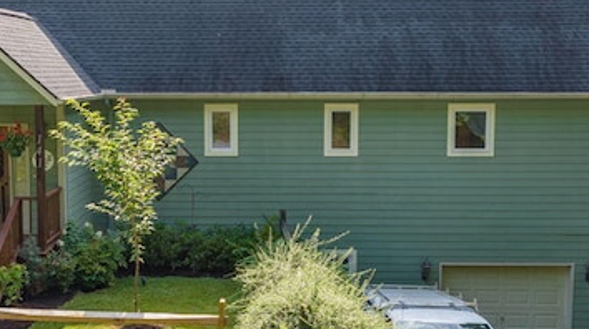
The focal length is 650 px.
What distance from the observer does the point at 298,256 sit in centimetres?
891

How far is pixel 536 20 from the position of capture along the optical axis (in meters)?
14.9

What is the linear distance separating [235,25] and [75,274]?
6693 mm

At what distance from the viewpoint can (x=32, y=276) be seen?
11110 millimetres

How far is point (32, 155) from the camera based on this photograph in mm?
12698

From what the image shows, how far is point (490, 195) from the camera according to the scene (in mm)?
14001

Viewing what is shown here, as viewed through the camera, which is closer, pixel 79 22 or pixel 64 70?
pixel 64 70

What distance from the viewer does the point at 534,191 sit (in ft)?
46.0

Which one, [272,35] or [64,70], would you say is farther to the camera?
[272,35]

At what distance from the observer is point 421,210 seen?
46.0 ft

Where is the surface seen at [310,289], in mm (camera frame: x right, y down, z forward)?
(173, 1450, 7580)

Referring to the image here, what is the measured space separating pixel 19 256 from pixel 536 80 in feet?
35.3

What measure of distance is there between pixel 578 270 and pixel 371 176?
4.78m

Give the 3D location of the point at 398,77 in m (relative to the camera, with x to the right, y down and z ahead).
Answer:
(2.17, -1.85, 13.80)

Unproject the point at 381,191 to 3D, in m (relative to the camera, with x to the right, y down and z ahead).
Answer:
(1.83, 0.58, 13.96)

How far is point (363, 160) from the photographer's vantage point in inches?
547

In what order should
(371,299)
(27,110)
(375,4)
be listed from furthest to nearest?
(375,4)
(27,110)
(371,299)

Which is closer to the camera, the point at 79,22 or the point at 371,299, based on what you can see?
the point at 371,299

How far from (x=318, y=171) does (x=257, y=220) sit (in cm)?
168

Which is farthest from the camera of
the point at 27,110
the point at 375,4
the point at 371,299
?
the point at 375,4

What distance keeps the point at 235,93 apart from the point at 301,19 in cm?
284

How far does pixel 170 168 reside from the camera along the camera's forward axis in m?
13.7

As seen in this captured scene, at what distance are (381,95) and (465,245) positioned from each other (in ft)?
12.1
